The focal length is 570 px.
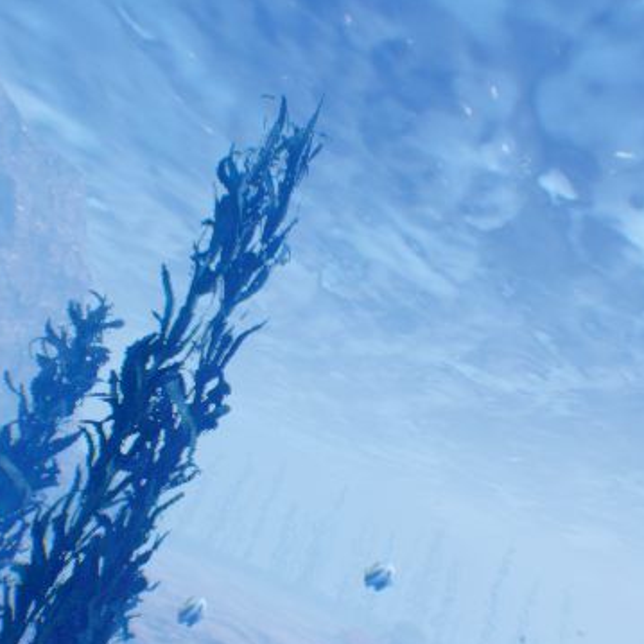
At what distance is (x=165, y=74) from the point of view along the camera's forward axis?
15870 millimetres

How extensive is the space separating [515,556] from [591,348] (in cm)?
6588

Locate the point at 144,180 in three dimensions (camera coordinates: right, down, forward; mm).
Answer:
(-6411, -4933, 21455)

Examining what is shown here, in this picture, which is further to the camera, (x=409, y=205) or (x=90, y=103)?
(x=90, y=103)

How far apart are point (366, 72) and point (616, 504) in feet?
106

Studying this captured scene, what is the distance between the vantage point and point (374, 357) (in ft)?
93.0

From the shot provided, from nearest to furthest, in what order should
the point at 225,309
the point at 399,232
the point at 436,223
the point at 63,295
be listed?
the point at 225,309
the point at 436,223
the point at 399,232
the point at 63,295

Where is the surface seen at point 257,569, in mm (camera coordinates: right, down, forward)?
(-4719, 18196, 39835)

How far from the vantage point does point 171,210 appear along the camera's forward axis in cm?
2279

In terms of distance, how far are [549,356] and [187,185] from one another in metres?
14.3

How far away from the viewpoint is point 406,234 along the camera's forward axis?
17.9 metres

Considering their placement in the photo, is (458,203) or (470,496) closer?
(458,203)

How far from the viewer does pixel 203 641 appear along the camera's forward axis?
13.6 m

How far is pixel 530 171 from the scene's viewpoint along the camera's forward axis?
13.7m

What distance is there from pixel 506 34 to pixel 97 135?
13962mm

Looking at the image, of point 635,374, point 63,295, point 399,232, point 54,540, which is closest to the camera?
point 54,540

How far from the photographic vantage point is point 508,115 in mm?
12659

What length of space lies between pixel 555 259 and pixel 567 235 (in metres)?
1.12

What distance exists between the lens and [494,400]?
1070 inches

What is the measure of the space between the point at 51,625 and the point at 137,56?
1463 cm

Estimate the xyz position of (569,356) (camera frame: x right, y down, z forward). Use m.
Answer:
(8.80, 1.34, 20.52)

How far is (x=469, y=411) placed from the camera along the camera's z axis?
2992cm

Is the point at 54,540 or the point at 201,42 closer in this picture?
the point at 54,540
